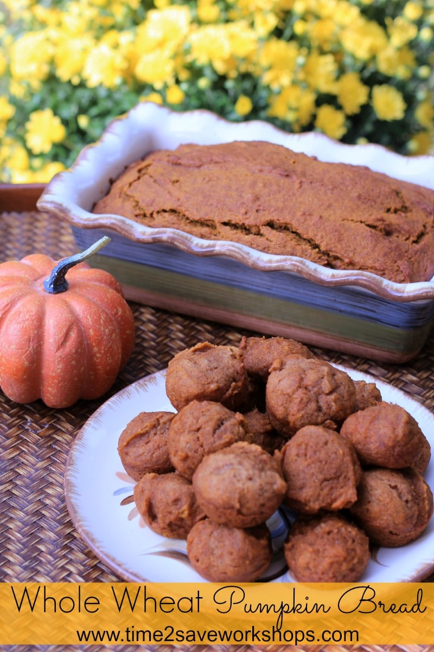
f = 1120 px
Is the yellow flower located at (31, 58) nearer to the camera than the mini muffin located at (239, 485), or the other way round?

The mini muffin

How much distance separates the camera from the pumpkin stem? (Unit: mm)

677 mm

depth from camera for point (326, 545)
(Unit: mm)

540 mm

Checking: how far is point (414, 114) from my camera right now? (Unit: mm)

1044 mm

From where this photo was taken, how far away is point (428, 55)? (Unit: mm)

1028 mm

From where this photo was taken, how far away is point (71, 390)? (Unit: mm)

676 mm

